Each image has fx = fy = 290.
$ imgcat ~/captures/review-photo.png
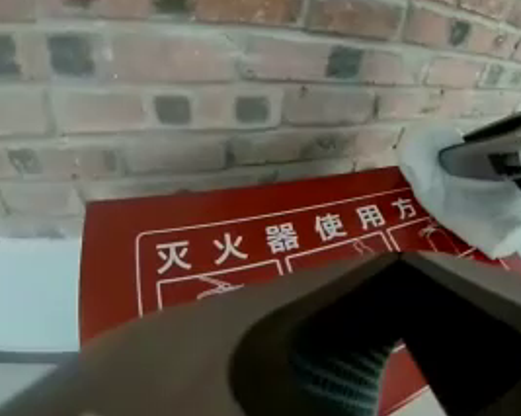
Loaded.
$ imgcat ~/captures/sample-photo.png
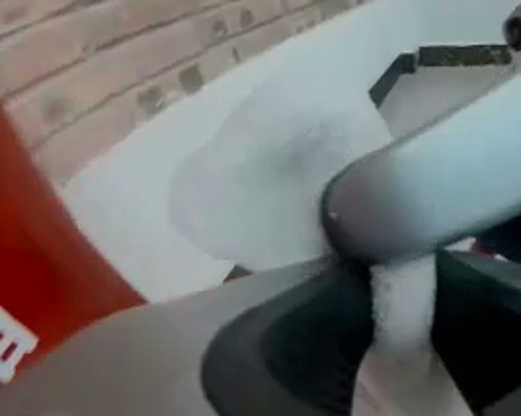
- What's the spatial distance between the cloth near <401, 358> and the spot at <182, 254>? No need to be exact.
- 420 millimeters
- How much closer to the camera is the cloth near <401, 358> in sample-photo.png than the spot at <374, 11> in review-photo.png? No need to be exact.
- 137 millimeters
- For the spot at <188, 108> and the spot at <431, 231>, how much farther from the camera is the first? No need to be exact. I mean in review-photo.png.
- 75 millimeters
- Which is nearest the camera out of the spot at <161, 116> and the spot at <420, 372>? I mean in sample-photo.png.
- the spot at <420, 372>
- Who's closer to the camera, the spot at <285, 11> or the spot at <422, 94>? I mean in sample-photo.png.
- the spot at <285, 11>
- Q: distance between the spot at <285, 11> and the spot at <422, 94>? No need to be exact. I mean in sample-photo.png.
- 587 millimeters
